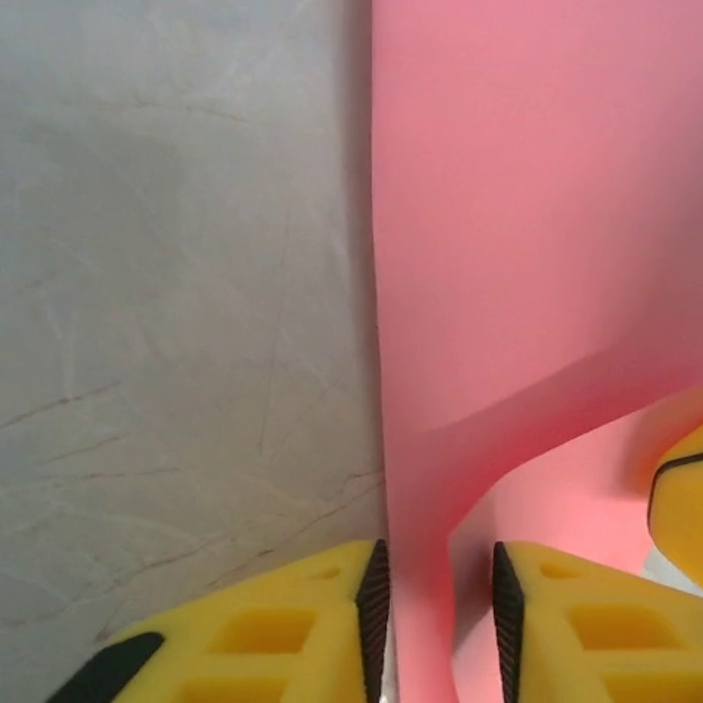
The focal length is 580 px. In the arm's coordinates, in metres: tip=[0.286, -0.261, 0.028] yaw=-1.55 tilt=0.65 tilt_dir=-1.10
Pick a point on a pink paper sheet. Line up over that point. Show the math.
Pink paper sheet: pixel (566, 286)
Spot straight below the gripper: (417, 552)
Gap right in the image ≈ 0.033 m
Gap up in the image ≈ 0.043 m
Image right, in the arm's axes = (cos(yaw), sin(yaw)) = (cos(-1.55), sin(-1.55)) = (0.021, -1.000)
Image up, in the arm's axes = (-sin(yaw), cos(yaw)) = (1.000, 0.021)
Move = gap right × image right + gap up × image up = 0.033 × (0.021, -1.000) + 0.043 × (1.000, 0.021) = (0.044, -0.032) m
New position = tip + move = (0.286, -0.261) + (0.044, -0.032) = (0.330, -0.293) m
Distance to move = √(0.044² + (-0.032)²) = 0.054 m
Lined up already (within 0.02 m)? 0.054 ≥ 0.02, so no
